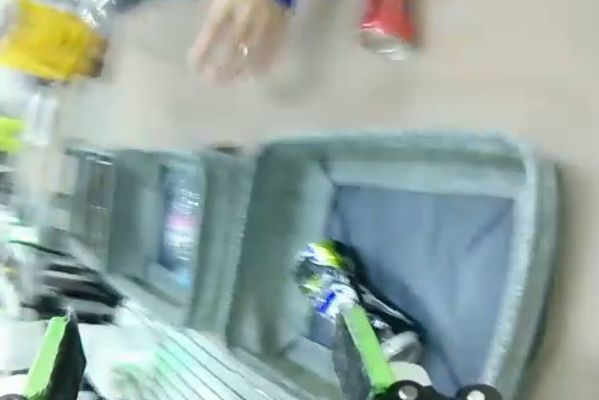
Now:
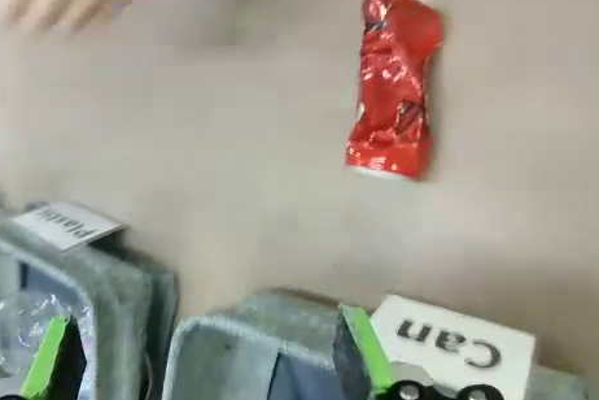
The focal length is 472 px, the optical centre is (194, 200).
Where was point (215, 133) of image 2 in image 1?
[301, 65]
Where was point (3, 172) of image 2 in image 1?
[159, 139]
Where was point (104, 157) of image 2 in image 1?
[231, 104]
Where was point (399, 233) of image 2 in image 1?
[410, 91]
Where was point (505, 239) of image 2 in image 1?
[477, 75]
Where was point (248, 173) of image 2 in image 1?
[320, 84]
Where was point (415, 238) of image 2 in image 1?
[420, 92]
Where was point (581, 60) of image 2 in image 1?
out of view
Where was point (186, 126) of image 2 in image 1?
[284, 67]
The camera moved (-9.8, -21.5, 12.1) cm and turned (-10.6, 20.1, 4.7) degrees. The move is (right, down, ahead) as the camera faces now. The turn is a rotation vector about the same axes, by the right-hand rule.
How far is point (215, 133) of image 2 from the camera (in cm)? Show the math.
Same point in image 1: (301, 65)
Lens distortion: too large to triangulate
Depth by eye ≈ 40.9 cm
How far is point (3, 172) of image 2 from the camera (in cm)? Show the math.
Same point in image 1: (159, 139)
Lens distortion: too large to triangulate
Depth by eye ≈ 66.0 cm
